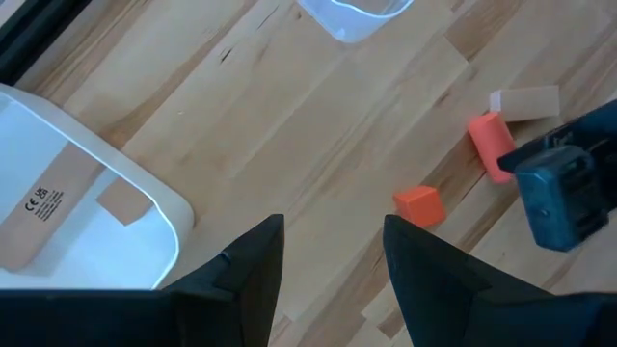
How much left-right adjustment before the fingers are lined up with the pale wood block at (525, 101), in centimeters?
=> Right 19.1 cm.
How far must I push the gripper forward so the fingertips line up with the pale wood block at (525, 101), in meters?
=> 0.201 m.
